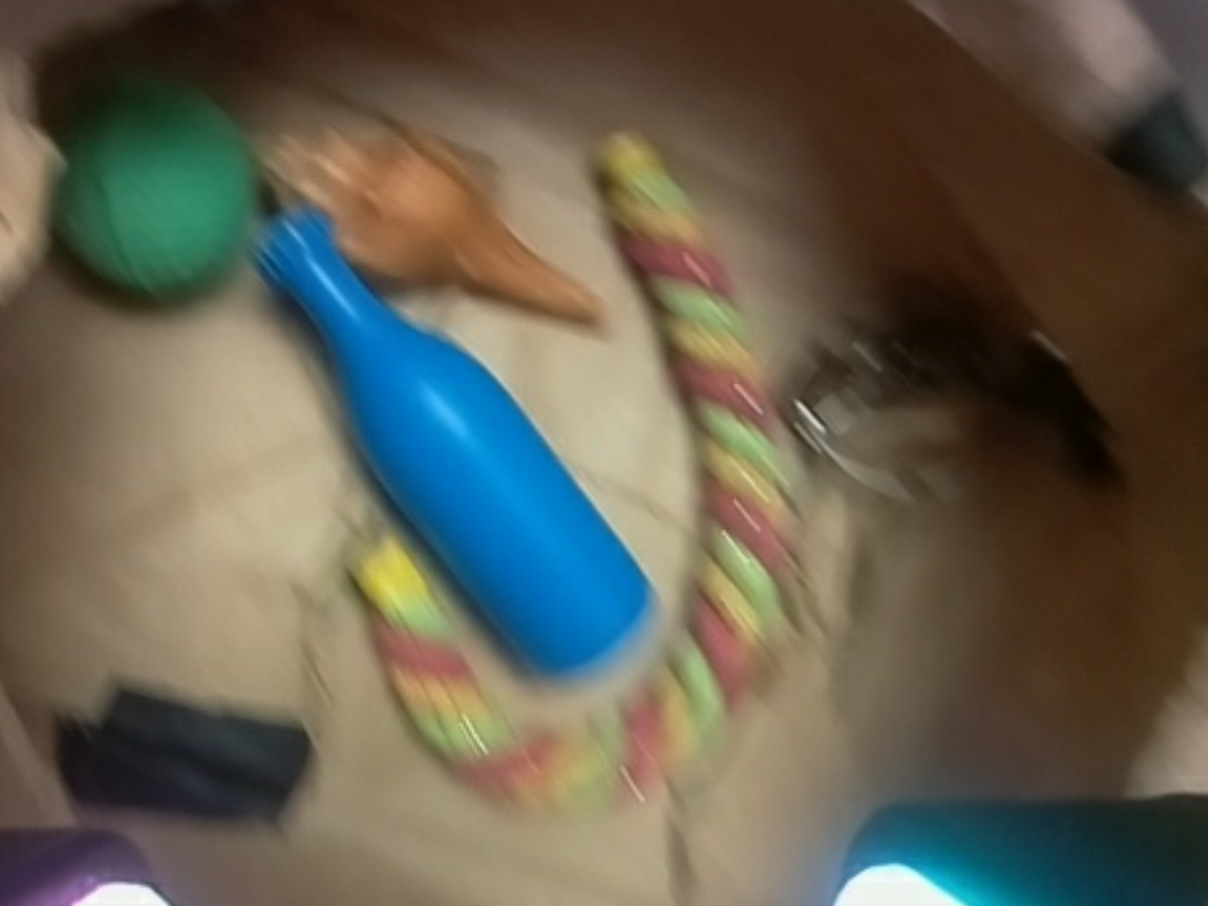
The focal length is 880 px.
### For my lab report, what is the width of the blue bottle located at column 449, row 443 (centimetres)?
about 3.2 centimetres

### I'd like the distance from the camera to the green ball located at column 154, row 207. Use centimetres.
about 16.2 centimetres

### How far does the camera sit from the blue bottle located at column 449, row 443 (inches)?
about 7.0 inches

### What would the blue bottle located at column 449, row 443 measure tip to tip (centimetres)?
about 11.5 centimetres

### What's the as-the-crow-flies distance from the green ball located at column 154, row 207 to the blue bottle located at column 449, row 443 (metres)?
about 0.071 metres

